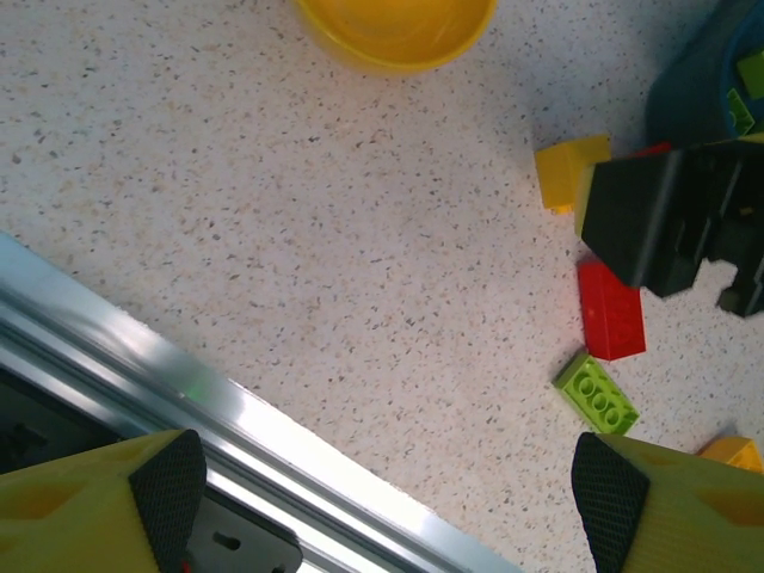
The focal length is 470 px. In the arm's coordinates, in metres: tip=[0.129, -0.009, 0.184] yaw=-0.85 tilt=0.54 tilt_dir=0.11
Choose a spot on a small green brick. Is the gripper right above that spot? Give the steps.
Small green brick: pixel (585, 384)
Spot straight below the gripper: (287, 335)
Error right in the picture ≈ 0.199 m
Error up in the picture ≈ -0.040 m
Picture right, in the arm's axes = (cos(yaw), sin(yaw)) = (cos(-0.85), sin(-0.85)) = (0.660, -0.751)
Picture up, in the arm's axes = (-sin(yaw), cos(yaw)) = (0.751, 0.660)
Move = error right * picture right + error up * picture up = 0.199 * (0.660, -0.751) + (-0.040) * (0.751, 0.660) = (0.101, -0.176) m
Goal = tip + move = (0.129, -0.009) + (0.101, -0.176) = (0.230, -0.185) m
Length of the move = sqrt(0.101^2 + (-0.176)^2) = 0.203 m
Lined up (within 0.02 m)? 0.203 >= 0.02, so no
